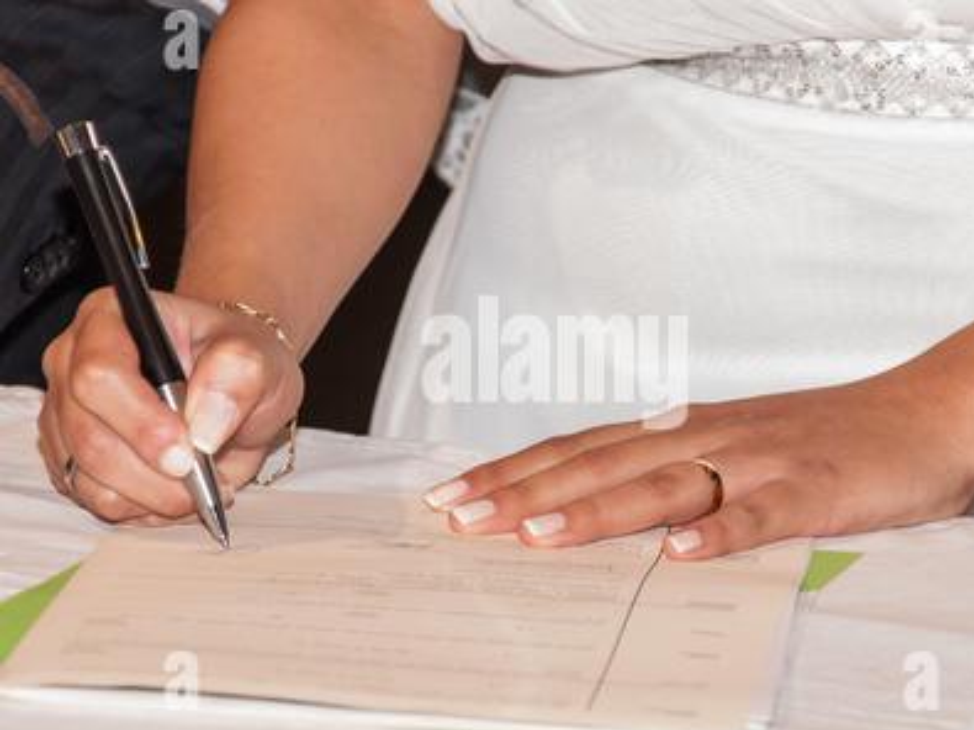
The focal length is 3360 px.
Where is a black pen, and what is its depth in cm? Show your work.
Pixel: (136, 294)
Endpoints: (77, 127), (225, 546)
Size in the image = sqrt((225 - 77)**2 + (546 - 127)**2) = 444 px
True size ~ 13.1 cm
Distance from the camera = focal length * true size / size in the image = 3360 * 13.1 / 444 = 99.1 cm
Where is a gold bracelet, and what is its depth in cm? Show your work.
Pixel: (292, 425)
Endpoints: (260, 309), (284, 474)
Size in the image = sqrt((284 - 260)**2 + (474 - 309)**2) = 167 px
True size ~ 5.2 cm
Distance from the camera = focal length * true size / size in the image = 3360 * 5.2 / 167 = 104.6 cm
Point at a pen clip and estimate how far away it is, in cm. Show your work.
Pixel: (124, 208)
Endpoints: (104, 149), (146, 270)
Size in the image = sqrt((146 - 104)**2 + (270 - 149)**2) = 128 px
True size ~ 3.8 cm
Distance from the camera = focal length * true size / size in the image = 3360 * 3.8 / 128 = 99.8 cm
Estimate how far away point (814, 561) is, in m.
0.964
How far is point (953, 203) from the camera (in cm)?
114.9
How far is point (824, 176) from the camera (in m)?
1.164
